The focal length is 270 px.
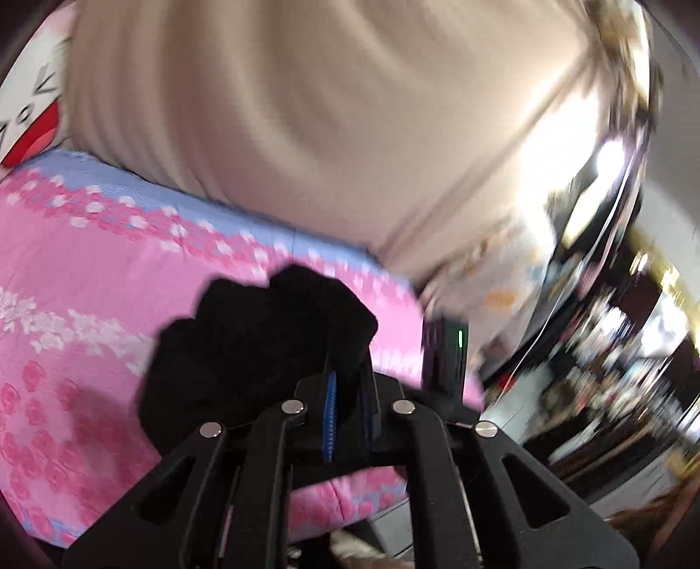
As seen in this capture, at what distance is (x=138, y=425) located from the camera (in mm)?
193

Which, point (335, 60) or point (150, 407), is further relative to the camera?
point (335, 60)

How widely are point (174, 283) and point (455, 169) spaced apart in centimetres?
69.1

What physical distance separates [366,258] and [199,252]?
1.907ft

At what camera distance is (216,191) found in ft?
1.803

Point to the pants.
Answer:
[258,342]

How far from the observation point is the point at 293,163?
1.653ft

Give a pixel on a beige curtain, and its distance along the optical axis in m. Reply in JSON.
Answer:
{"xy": [306, 114], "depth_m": 0.420}

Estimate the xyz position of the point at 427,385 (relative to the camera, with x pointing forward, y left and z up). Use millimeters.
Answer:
(258, -82, -105)

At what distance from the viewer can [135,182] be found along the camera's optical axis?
434mm

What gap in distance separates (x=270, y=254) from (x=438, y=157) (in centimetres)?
46.8

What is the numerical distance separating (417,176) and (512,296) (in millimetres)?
524

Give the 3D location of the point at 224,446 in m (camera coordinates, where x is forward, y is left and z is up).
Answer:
(0.055, 0.033, -0.042)

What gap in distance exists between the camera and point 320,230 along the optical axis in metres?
0.738

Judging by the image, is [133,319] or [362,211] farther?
[362,211]

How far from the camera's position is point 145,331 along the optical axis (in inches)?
10.94

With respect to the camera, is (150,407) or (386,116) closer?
(150,407)

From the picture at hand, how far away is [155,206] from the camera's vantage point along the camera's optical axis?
1.444 feet

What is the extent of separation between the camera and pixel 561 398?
3.002m
